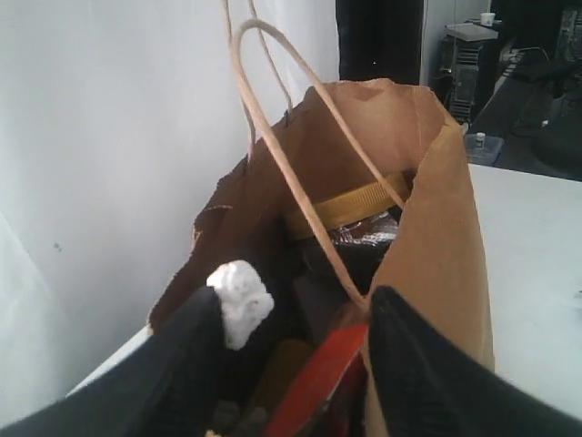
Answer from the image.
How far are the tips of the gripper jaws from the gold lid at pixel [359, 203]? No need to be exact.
18 cm
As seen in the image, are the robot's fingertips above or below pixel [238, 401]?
above
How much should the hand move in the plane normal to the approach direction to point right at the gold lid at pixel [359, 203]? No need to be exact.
right 4 cm, down 3 cm
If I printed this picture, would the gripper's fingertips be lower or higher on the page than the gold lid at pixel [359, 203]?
lower
